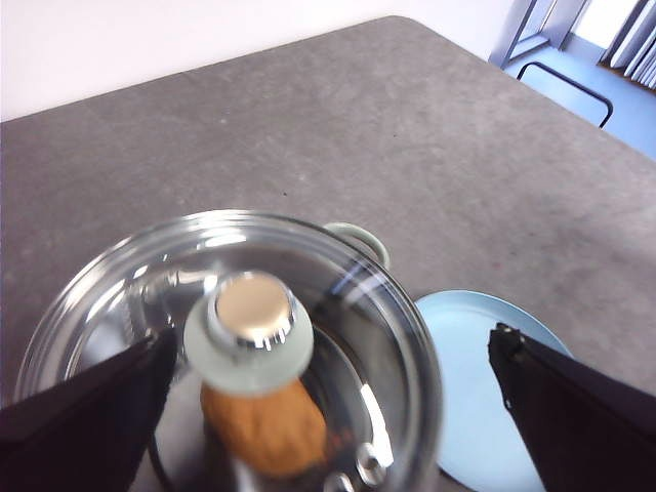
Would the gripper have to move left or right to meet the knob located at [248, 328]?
Left
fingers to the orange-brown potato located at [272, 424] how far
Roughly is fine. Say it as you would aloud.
Nineteen centimetres
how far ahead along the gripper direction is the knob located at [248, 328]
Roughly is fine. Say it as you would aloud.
Nine centimetres
